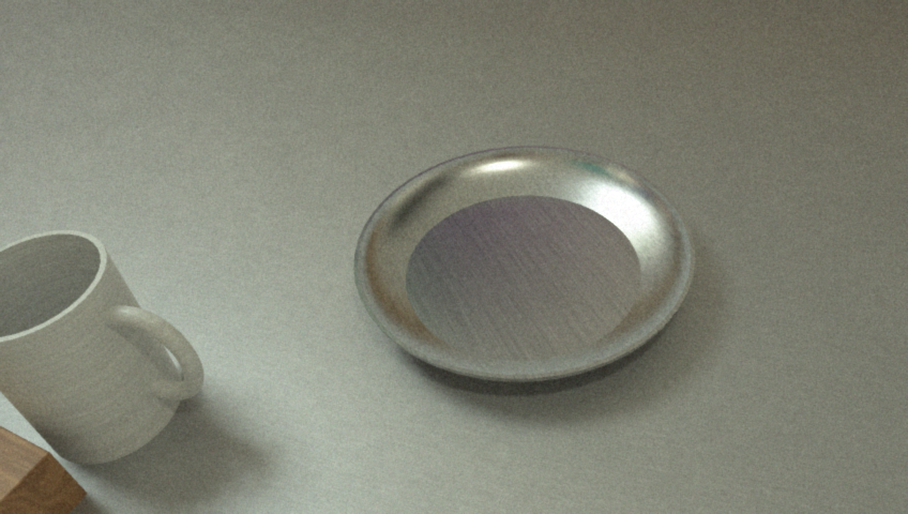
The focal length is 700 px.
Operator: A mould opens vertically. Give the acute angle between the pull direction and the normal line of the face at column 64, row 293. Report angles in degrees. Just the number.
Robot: 90
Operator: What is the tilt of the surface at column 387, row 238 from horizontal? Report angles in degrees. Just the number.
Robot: 37
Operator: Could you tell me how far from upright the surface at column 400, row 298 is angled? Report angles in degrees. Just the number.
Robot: 64
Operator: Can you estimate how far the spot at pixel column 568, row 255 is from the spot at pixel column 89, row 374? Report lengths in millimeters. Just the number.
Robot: 285
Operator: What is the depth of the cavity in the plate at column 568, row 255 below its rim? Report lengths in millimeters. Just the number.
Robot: 23
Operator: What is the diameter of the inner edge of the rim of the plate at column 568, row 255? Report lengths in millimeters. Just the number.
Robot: 205
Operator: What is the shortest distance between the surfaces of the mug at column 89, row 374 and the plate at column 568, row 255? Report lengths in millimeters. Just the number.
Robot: 94
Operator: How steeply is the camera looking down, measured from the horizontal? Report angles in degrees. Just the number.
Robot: 43
